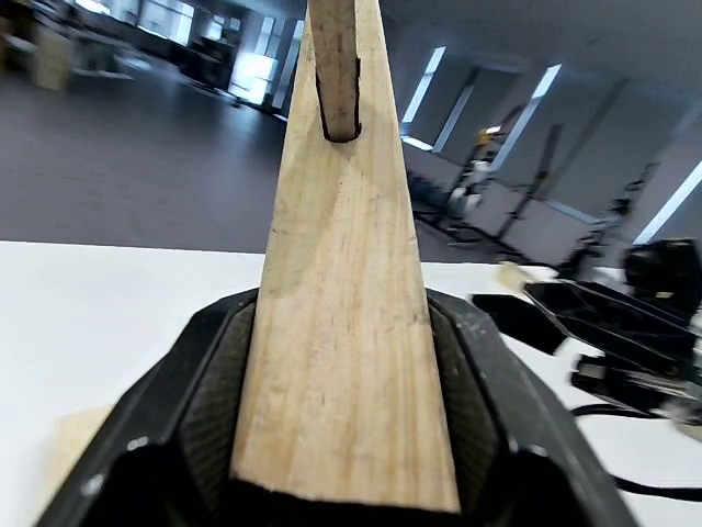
Operator: Is the spot at 287,266 more distant from the camera than 16 centimeters?
Robot: No.
Operator: Is the spot at 406,472 more distant from the camera than 10 centimeters?
Robot: No.
Operator: Is the spot at 274,401 more distant from the camera than 4 centimeters?
Robot: Yes.
Operator: Is the spot at 301,326 more distant from the camera than 4 centimeters?
Robot: Yes.
